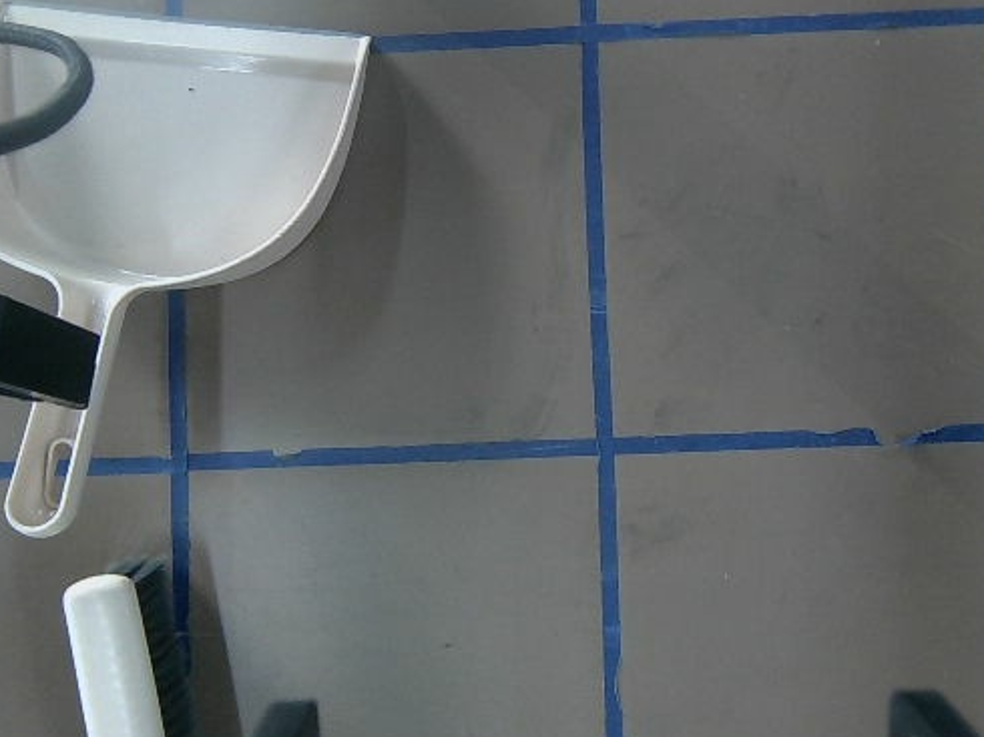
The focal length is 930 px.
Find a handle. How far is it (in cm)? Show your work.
Location: (99, 605)
Endpoints: (82, 711), (155, 697)
Span in pixels = sqrt((155 - 82)^2 + (711 - 697)^2) = 74 px
True span: about 3.6 cm
Depth = focal length * true span / span in pixels = 930 * 3.6 / 74 = 45.2 cm
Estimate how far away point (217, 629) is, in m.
0.528
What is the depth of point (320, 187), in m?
0.515
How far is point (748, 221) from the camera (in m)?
0.529
